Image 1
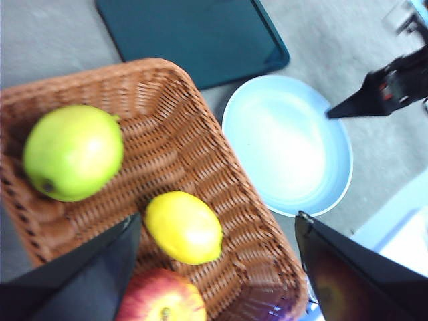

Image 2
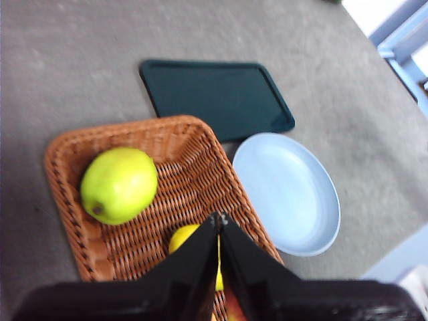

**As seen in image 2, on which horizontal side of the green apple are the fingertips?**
right

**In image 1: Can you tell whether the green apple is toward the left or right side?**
left

